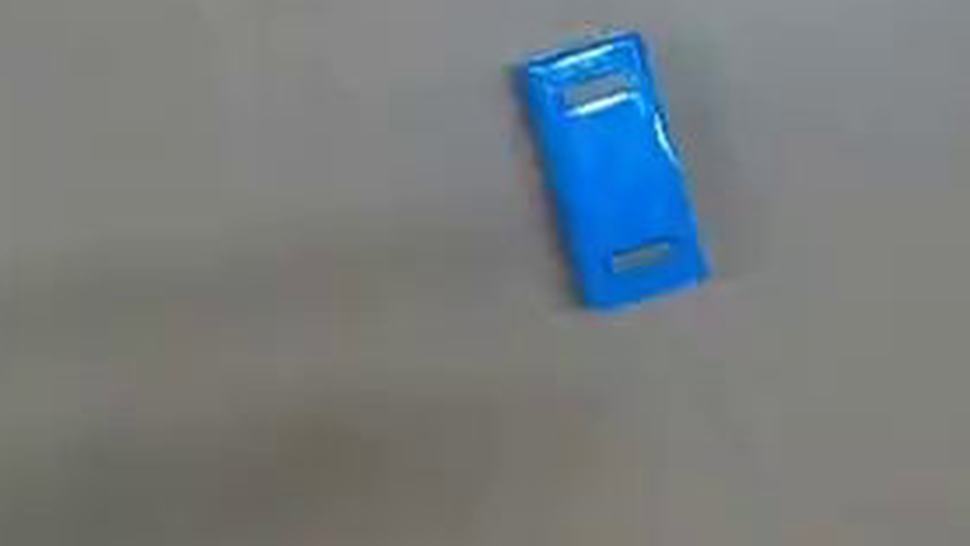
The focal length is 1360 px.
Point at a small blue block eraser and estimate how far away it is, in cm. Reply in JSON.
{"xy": [590, 96], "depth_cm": 56.0}
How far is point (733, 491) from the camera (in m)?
0.600
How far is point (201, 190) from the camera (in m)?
0.592
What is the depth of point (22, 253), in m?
0.594
